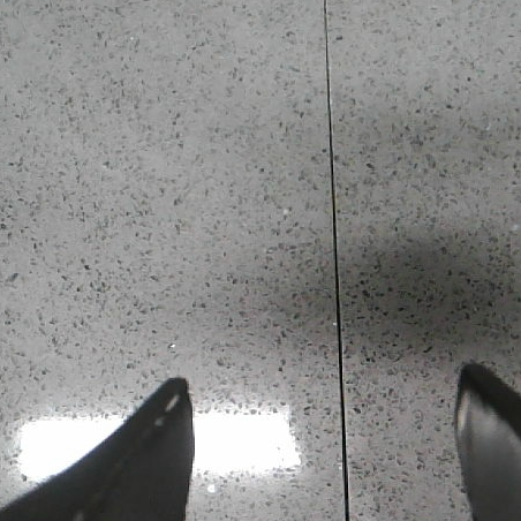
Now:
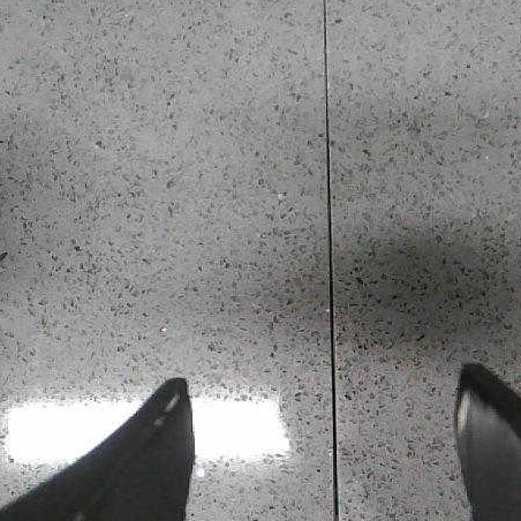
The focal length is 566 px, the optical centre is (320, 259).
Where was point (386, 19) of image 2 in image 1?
[387, 34]
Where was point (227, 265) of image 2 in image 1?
[234, 281]
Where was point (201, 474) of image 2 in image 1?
[212, 489]
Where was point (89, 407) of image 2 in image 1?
[100, 424]
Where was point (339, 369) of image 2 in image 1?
[347, 382]
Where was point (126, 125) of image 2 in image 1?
[133, 145]
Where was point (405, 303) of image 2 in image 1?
[411, 315]
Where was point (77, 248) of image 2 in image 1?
[87, 267]
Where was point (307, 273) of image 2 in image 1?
[313, 287]
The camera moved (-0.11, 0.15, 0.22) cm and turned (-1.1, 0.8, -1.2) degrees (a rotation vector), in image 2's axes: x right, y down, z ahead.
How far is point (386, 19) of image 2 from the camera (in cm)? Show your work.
Match in image 1: (387, 34)
Lens distortion: small
Without the rotation = (387, 34) rotated by (1.1, -0.8, 1.2) degrees = (384, 23)
Disparity in y = 23 - 19 = 4 px, too small to triangulate
Depth by eye ≈ 28.5 cm
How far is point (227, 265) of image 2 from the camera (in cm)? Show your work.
Match in image 1: (234, 281)
Lens distortion: small
Without the rotation = (234, 281) rotated by (1.1, -0.8, 1.2) degrees = (226, 268)
Disparity in y = 268 - 265 = 3 px, too small to triangulate
Depth by eye ≈ 27.2 cm
